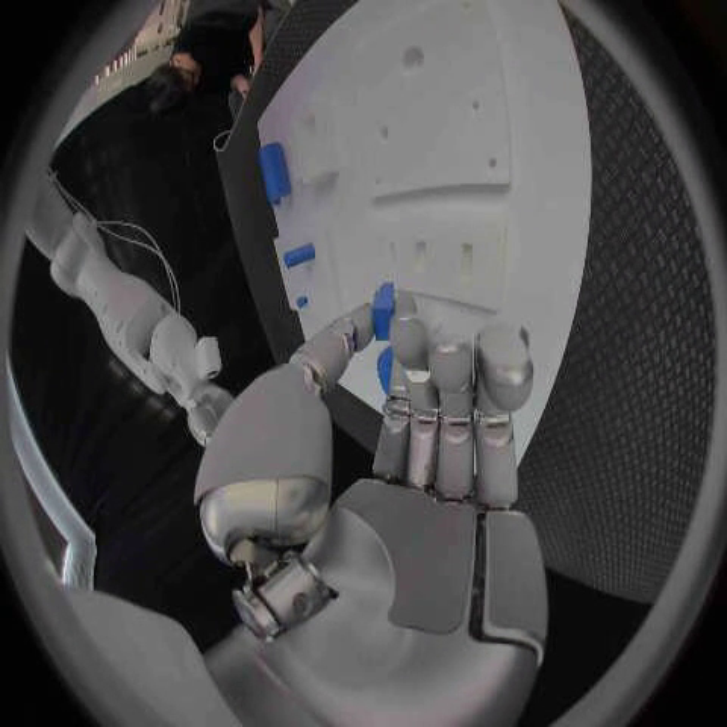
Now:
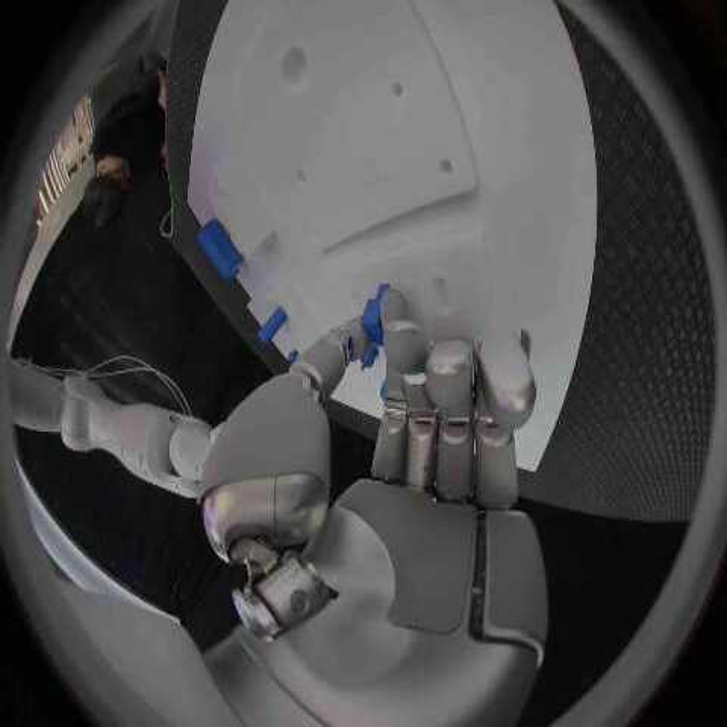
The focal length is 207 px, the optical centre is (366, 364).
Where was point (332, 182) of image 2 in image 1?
[406, 145]
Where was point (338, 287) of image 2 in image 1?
[377, 234]
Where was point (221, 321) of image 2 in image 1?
[234, 257]
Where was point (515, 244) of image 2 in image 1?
[528, 237]
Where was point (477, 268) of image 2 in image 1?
[498, 244]
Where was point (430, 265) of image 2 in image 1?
[462, 232]
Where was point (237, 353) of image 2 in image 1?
[238, 294]
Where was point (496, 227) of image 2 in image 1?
[516, 220]
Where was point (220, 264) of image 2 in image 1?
[270, 184]
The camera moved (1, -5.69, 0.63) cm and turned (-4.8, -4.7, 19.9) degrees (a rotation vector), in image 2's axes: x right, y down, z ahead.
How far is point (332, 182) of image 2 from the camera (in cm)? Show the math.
In image 1: (406, 145)
Lens distortion: too large to triangulate
Depth ~ 9.5 cm
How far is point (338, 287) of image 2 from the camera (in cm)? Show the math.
In image 1: (377, 234)
Lens distortion: too large to triangulate
Depth ~ 15.2 cm
